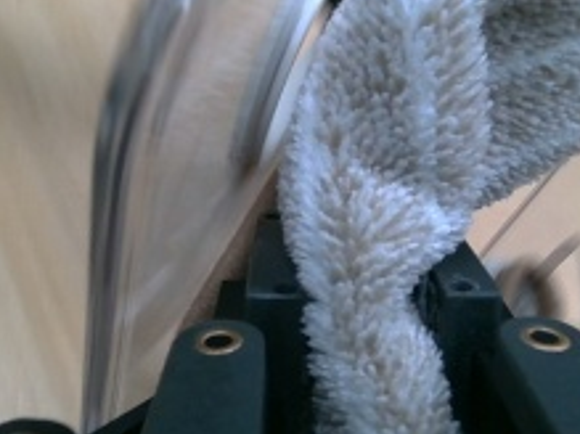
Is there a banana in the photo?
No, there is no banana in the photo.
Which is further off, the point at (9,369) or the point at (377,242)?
The point at (9,369), by depth.
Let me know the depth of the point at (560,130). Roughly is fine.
Somewhere near 0.09 m.
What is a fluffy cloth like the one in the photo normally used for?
It is normally used for wiping, drying or cleaning things.
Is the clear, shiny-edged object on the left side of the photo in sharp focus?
It is not sharp; it looks blurry.
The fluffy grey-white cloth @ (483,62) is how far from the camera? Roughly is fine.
Estimated at 0.08 m.
